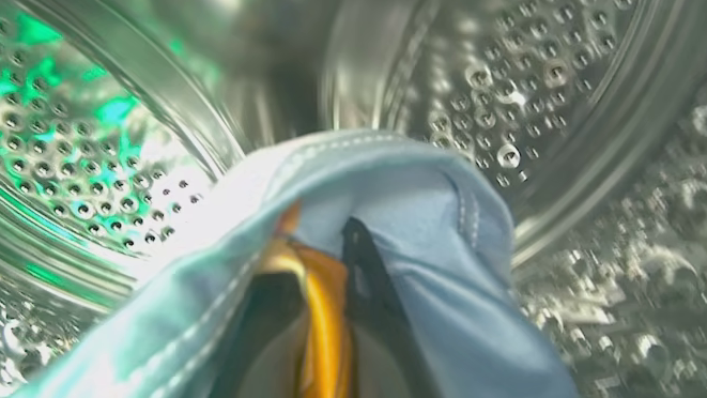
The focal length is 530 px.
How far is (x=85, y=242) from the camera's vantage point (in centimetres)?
33.2

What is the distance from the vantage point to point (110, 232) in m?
0.33

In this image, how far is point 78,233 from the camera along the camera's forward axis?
0.33 m

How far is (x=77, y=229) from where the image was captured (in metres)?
0.33

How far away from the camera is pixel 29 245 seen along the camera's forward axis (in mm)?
319

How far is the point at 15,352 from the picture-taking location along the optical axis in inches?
11.35

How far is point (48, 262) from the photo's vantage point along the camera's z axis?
32.5cm
